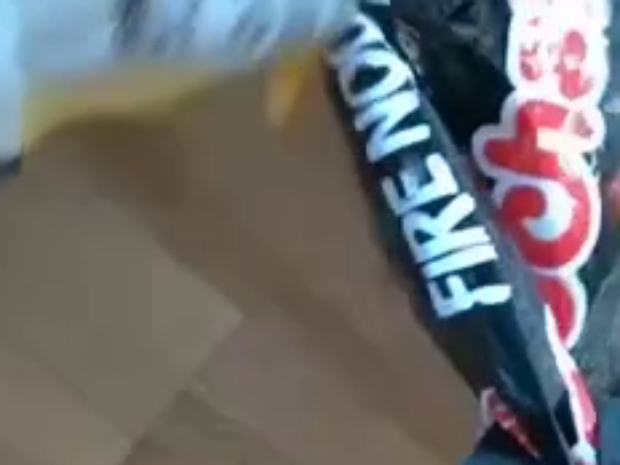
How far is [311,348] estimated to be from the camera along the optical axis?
0.154m

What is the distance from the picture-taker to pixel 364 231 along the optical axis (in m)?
0.155

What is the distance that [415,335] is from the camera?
6.31 inches

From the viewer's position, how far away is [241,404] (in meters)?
0.151

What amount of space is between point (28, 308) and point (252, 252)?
0.034 metres

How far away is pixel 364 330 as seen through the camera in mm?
157

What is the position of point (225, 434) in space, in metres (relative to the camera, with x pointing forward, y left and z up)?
(0.150, 0.014, -0.034)

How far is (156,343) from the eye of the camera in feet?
0.476

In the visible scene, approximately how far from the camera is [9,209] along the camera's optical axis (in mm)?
136

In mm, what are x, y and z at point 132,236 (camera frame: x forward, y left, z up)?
(143, 26, -1)

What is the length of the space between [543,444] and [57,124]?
8.7 cm

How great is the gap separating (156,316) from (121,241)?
1.3 cm

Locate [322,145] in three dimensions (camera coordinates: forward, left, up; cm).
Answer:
(15.1, -0.3, 1.5)

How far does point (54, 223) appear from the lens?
139 millimetres

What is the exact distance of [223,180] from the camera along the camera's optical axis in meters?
0.146
